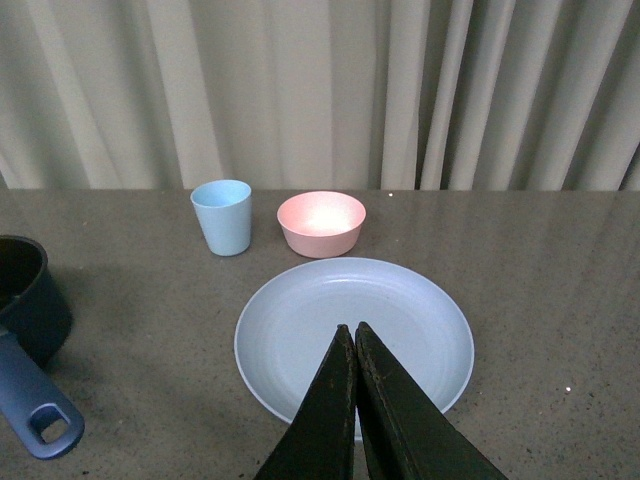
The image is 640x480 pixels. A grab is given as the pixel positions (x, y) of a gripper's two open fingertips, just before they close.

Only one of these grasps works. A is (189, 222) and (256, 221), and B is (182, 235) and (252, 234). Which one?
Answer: A

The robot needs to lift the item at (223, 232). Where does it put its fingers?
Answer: [[190, 227], [259, 217]]

